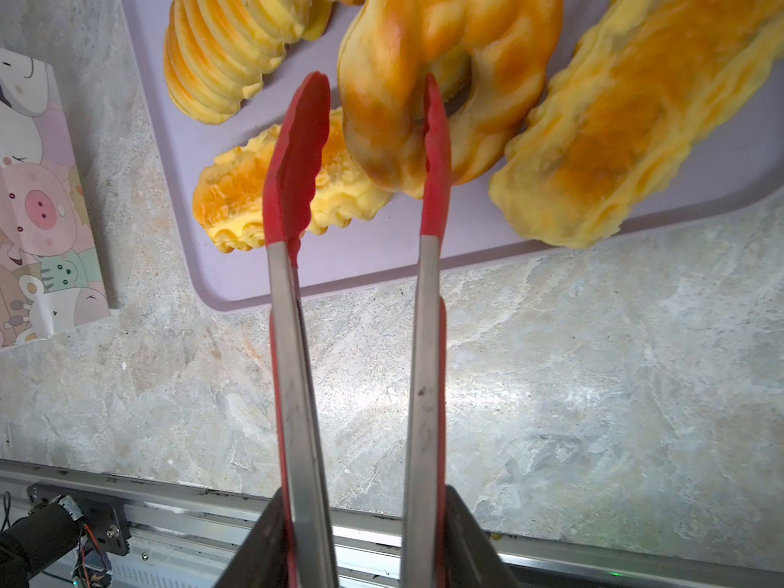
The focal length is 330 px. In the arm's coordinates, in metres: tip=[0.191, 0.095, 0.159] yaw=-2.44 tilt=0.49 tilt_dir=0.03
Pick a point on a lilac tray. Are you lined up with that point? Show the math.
Lilac tray: pixel (742, 166)
Spot straight below the gripper: (360, 507)
Offset right in the picture ≈ 0.137 m
Offset up in the picture ≈ 0.105 m
Picture right, in the arm's axes = (cos(yaw), sin(yaw)) = (cos(-2.44), sin(-2.44)) = (-0.764, -0.645)
Picture up, in the arm's axes = (-sin(yaw), cos(yaw)) = (0.645, -0.764)
Move = offset right × picture right + offset up × picture up = 0.137 × (-0.764, -0.645) + 0.105 × (0.645, -0.764) = (-0.037, -0.169) m
New position = tip + move = (0.191, 0.095) + (-0.037, -0.169) = (0.154, -0.074) m
Distance to move = √((-0.037)² + (-0.169)²) = 0.173 m
Lined up (within 0.02 m)? 0.173 ≥ 0.02, so no
